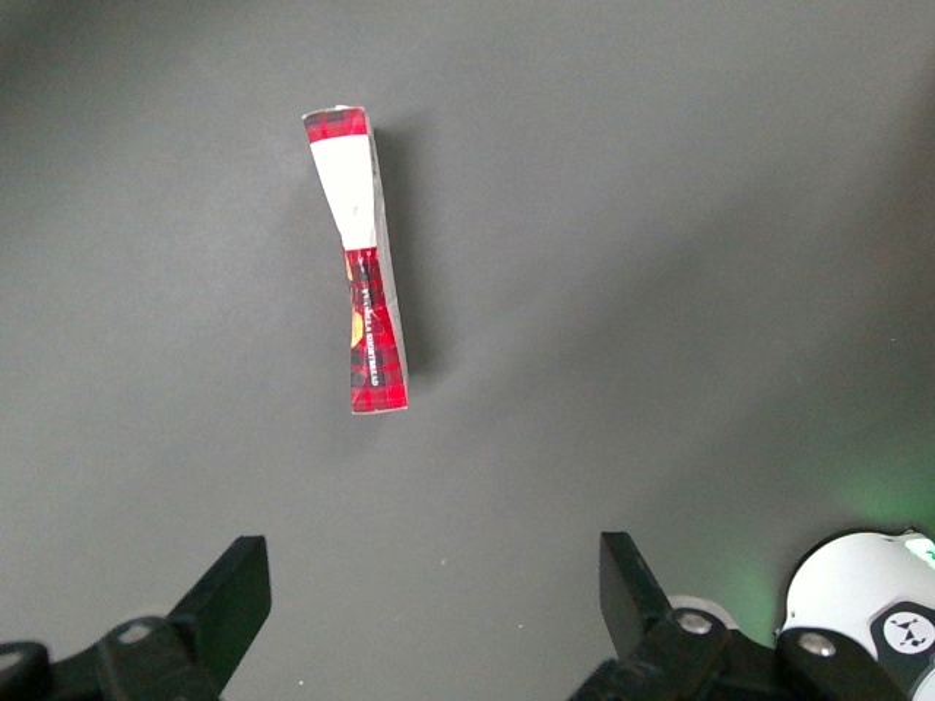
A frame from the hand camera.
* **the box at (365, 279) lateral offset from jaws:** left by 58 mm
* **the box at (365, 279) depth value:** 385 mm
